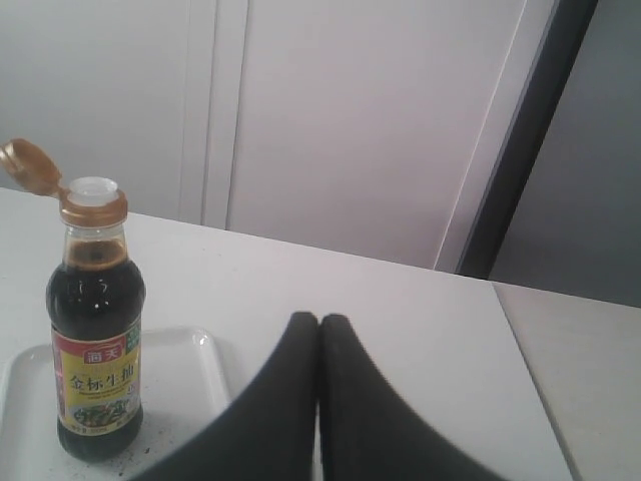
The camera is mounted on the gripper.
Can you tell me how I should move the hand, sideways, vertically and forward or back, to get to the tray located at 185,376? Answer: About 13.2 cm to the left, 25.6 cm down and 31.9 cm forward.
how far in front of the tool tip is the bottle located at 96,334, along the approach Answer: Looks like 20.2 cm.
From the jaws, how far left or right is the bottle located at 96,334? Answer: Best guess: 15.5 cm to the left.
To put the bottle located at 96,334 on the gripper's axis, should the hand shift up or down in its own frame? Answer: In gripper coordinates, the vertical direction toward the bottle located at 96,334 is down.
